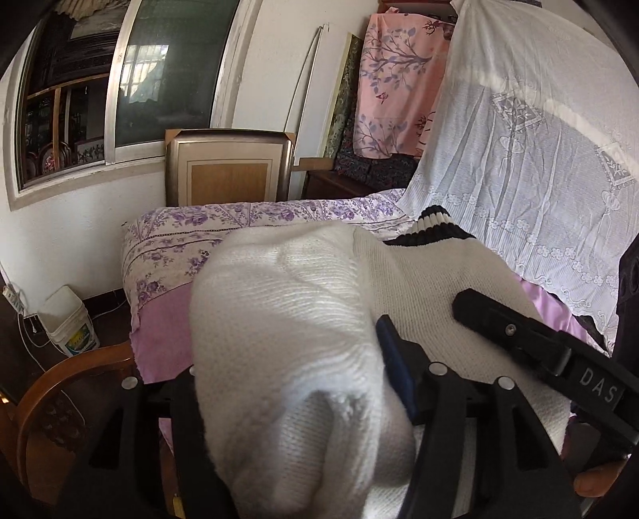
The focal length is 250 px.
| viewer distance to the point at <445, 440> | 4 cm. |
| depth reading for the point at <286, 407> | 6 cm. |
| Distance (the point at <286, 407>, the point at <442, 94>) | 106 cm. |
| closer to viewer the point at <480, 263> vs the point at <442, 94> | The point at <480, 263>. |
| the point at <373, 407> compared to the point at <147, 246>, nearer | The point at <373, 407>. |
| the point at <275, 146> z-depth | 113 cm. |
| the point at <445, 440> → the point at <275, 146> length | 128 cm. |
